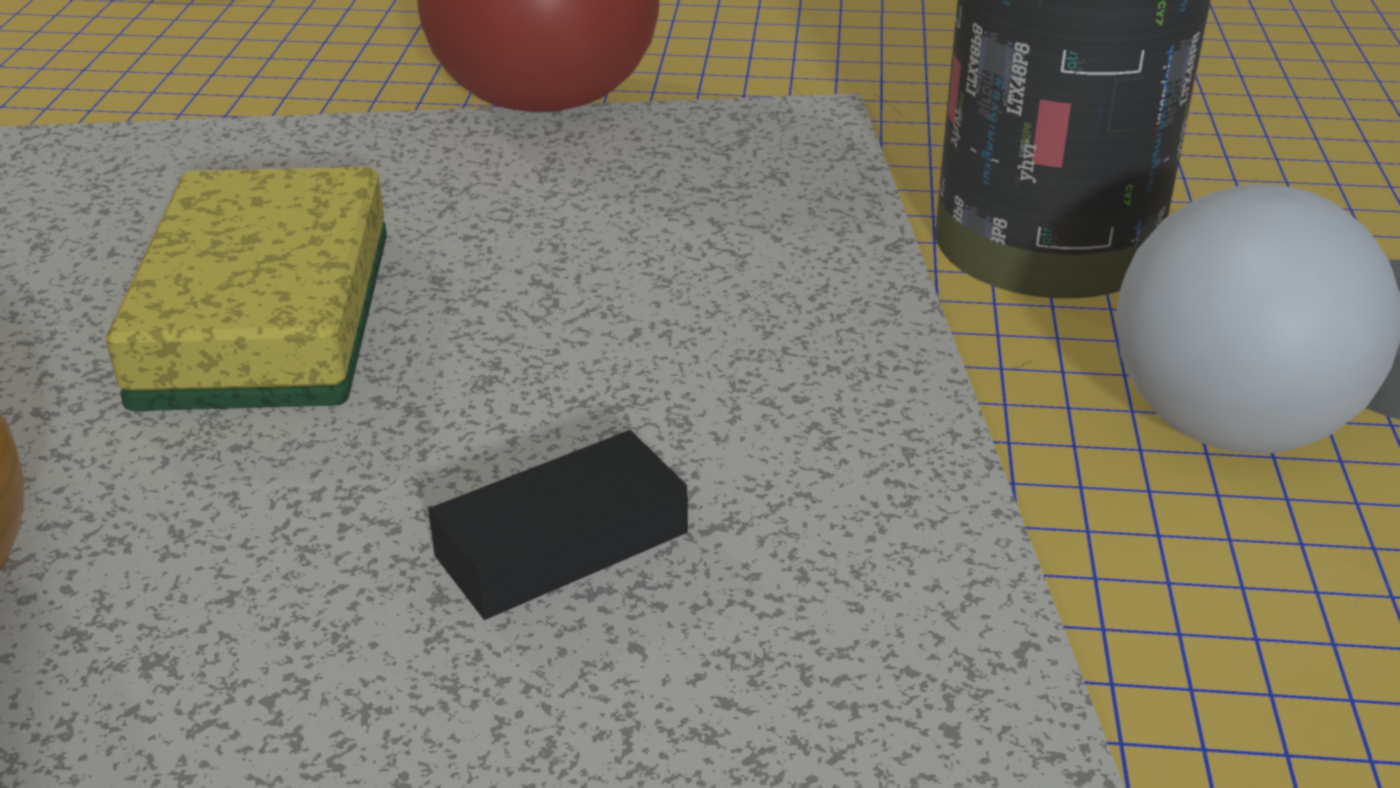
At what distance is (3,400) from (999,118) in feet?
0.922

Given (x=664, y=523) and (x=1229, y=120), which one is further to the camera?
(x=1229, y=120)

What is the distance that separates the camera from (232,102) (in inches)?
22.41

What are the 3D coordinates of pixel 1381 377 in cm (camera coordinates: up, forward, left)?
(0.4, 37.2, -16.2)

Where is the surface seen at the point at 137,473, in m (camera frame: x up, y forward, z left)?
(-0.020, 0.392, 0.141)

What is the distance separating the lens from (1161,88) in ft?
1.398

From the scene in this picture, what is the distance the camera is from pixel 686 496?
366 millimetres

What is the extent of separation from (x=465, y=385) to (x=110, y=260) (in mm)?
133

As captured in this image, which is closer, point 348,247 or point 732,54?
point 348,247

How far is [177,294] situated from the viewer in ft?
1.358

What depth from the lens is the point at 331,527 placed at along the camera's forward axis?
37.5 centimetres

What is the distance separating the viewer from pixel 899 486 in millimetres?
387

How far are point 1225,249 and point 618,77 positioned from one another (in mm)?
241

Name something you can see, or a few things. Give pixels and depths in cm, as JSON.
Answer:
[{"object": "block", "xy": [558, 522], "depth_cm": 35.4}]

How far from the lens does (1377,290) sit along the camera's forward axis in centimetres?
36.3

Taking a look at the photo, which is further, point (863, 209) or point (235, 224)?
point (863, 209)

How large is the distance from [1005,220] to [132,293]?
0.242 meters

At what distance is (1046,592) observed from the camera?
0.356 metres
